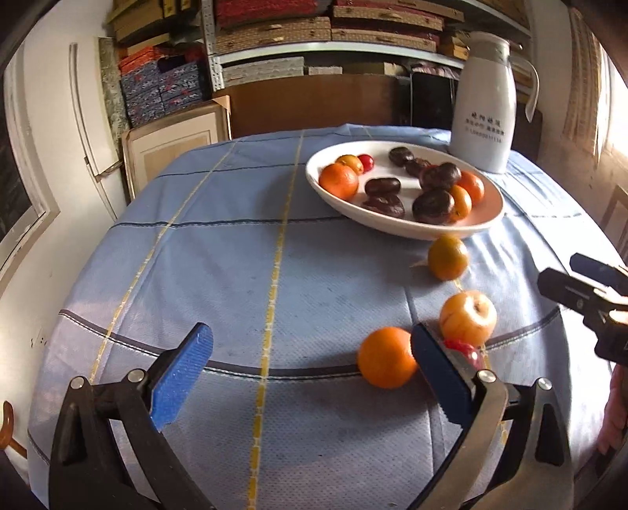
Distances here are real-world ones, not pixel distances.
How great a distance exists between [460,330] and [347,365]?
0.076 m

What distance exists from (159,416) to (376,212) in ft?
0.644

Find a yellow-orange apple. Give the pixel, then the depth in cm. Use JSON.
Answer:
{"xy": [467, 318], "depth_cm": 12.6}

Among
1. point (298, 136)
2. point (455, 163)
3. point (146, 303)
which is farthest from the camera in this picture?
point (298, 136)

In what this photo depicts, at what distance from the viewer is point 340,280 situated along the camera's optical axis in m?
0.197

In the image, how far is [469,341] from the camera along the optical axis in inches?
4.81

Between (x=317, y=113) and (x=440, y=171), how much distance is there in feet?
3.222

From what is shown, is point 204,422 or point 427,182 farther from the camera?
point 427,182

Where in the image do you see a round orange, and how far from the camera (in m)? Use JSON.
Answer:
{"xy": [387, 357], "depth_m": 0.118}

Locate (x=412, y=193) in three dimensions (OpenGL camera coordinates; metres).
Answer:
(0.132, 0.084, -0.286)

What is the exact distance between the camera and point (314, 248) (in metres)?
0.227

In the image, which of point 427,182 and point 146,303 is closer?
point 146,303

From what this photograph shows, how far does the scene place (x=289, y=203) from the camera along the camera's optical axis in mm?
289

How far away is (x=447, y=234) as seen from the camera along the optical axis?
0.180 metres

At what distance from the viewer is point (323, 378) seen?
0.138 meters

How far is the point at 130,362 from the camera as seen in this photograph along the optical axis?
0.142m

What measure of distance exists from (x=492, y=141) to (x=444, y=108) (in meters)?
0.807

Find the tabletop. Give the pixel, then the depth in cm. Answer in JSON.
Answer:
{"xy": [220, 275], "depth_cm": 20.9}

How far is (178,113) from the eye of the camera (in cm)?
90.9

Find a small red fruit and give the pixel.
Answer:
(465, 349)

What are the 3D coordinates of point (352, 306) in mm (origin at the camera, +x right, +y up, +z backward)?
(31, -37, -177)
